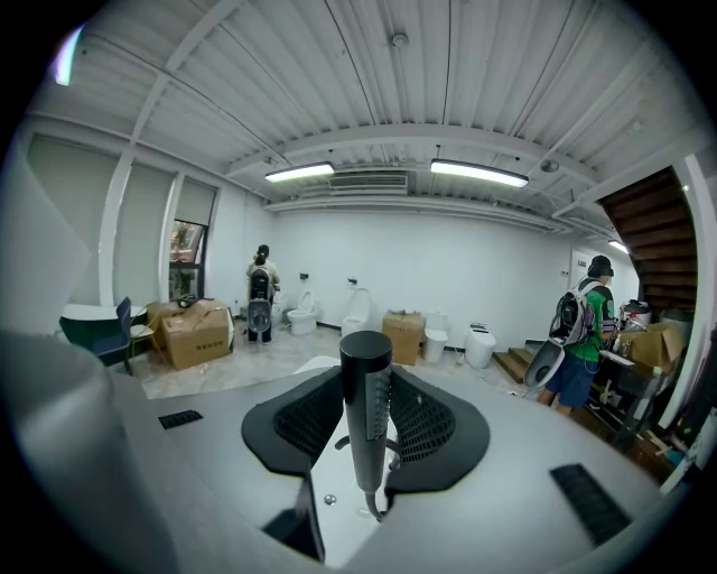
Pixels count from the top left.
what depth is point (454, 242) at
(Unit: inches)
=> 112.2 in
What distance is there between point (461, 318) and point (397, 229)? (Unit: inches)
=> 80.9 in
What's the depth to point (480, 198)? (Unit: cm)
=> 261.6 cm
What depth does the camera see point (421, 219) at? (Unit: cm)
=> 299.0 cm
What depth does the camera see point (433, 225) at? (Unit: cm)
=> 294.1 cm
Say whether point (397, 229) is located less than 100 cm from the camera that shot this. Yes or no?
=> No
